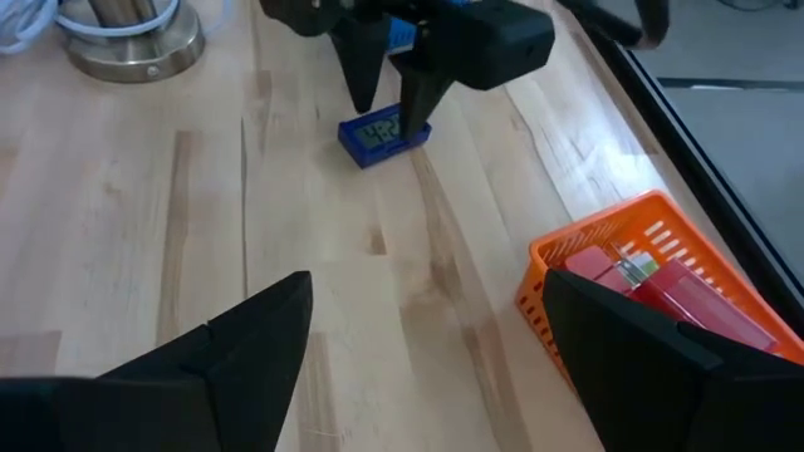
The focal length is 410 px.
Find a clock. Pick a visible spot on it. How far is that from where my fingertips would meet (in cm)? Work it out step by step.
Where the fingertips would meet: at (441, 294), depth ≈ 10.9 cm
Clock: at (383, 131), depth ≈ 30.3 cm
Forward = object depth − fingertip depth = 30.3 − 10.9 = 19.4 cm
Right of the fingertips ≈ -2.4 cm
Down from the fingertips ≈ -8.8 cm
Distance = √(forward² + right² + down²) = √(19.4² + (-2.4)² + (-8.8)²) = 21.4 cm
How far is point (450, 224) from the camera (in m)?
0.29
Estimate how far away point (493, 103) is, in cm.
36.2
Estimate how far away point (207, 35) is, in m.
0.34
